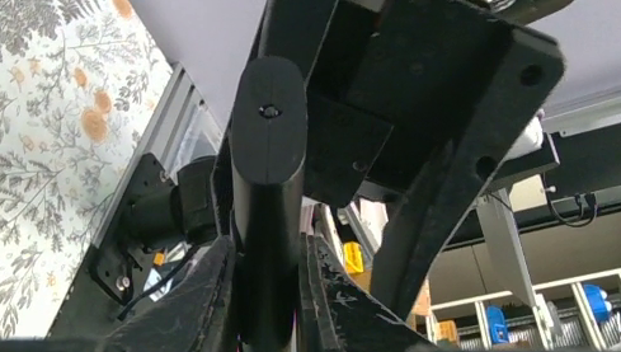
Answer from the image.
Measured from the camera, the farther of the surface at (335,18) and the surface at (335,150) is the surface at (335,150).
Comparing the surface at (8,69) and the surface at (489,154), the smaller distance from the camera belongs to the surface at (489,154).
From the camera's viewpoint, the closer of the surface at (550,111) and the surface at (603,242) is the surface at (550,111).
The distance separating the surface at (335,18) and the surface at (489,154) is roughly seven centimetres.
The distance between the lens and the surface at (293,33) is seventeen centimetres.
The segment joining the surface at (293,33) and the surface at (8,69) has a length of forty-three centimetres.
